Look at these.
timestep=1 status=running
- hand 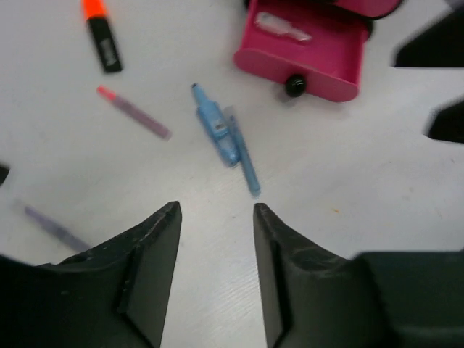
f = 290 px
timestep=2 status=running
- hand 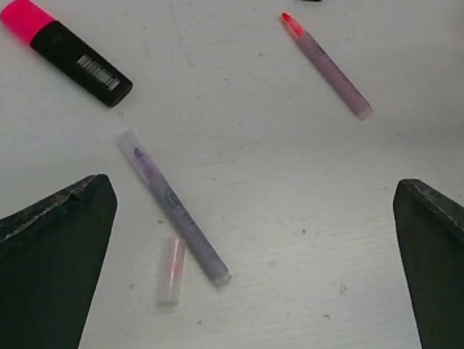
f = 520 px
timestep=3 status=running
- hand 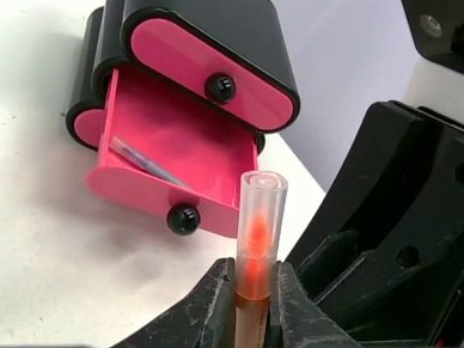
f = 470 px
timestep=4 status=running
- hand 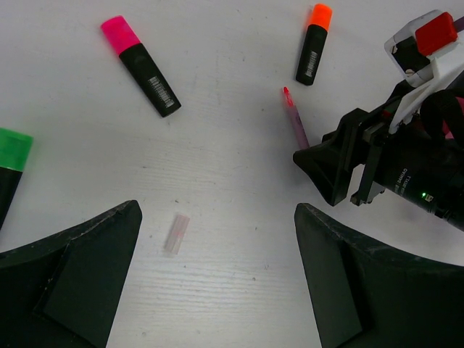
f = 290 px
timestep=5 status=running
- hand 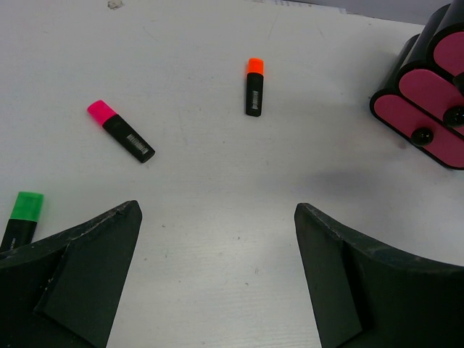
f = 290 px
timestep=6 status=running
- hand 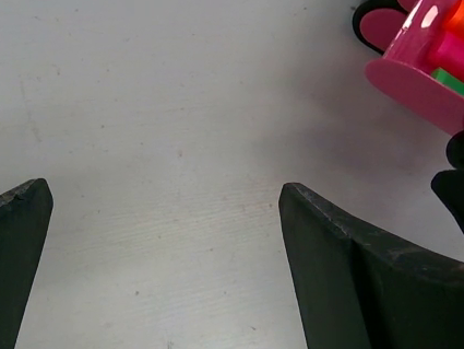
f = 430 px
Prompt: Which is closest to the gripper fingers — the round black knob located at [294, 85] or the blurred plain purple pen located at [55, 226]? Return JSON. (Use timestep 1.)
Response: {"value": "blurred plain purple pen"}

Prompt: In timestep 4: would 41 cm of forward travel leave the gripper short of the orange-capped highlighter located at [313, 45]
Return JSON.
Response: {"value": false}

